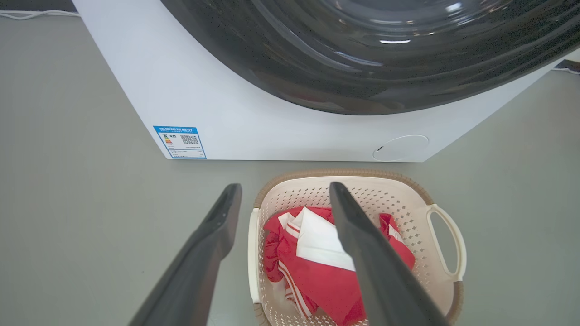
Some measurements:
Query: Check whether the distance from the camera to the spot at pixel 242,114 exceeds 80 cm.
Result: No.
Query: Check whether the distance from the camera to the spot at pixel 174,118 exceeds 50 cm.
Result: No.
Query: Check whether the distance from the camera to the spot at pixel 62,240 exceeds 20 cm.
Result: Yes.
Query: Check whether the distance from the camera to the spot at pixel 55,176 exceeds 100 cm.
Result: No.
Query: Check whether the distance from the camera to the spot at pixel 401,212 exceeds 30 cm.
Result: Yes.
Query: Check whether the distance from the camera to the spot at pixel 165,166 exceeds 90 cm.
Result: No.
